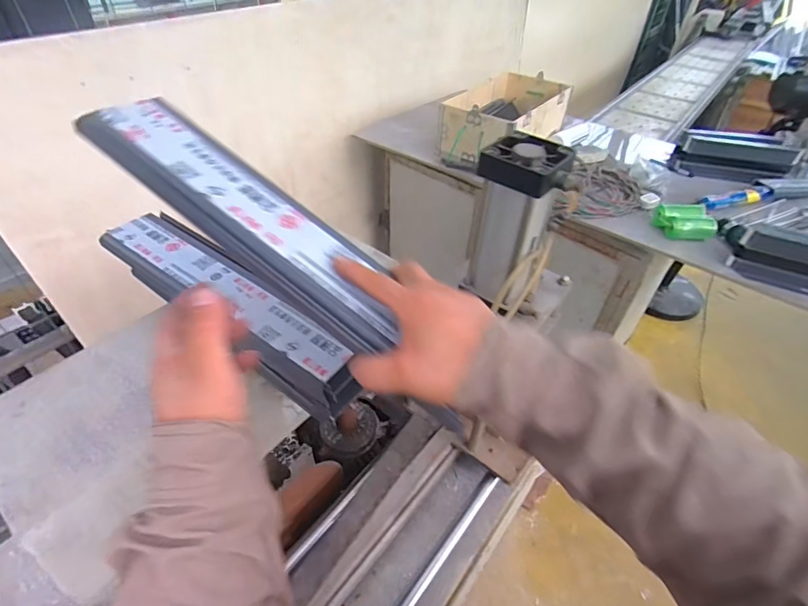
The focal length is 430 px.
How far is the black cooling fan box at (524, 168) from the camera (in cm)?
55.7
